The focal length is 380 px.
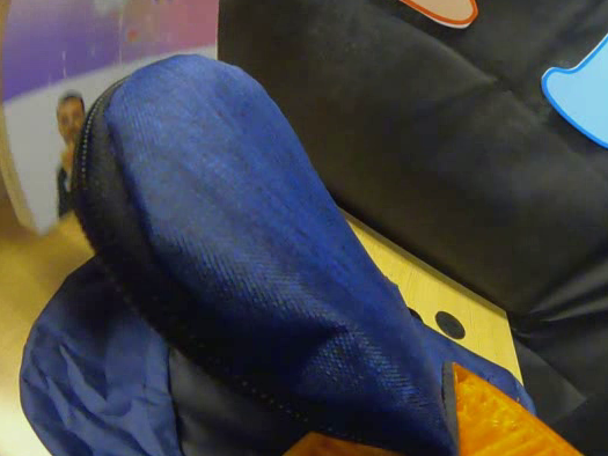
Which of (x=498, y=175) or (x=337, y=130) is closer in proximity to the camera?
(x=498, y=175)

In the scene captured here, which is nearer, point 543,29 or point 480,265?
point 543,29

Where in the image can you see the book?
(102, 26)

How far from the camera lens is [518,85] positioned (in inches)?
14.91

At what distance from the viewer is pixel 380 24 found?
16.05 inches

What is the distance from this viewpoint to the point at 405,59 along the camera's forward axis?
41.9cm

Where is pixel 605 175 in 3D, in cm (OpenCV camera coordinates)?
(40.9, -8.2, 38.3)

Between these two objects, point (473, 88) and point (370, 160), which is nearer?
point (473, 88)

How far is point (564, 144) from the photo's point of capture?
0.389 m

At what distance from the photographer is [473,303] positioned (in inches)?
21.43

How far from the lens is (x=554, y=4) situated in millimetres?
305

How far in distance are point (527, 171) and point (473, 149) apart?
8.5cm

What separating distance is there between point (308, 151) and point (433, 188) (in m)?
0.194

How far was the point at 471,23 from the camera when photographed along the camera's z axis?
0.363m

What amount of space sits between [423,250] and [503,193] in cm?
16.2

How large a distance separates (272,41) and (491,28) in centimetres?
30.2

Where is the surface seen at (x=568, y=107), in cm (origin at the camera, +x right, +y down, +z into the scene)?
(32.7, -18.1, 36.3)

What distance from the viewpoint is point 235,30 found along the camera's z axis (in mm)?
484
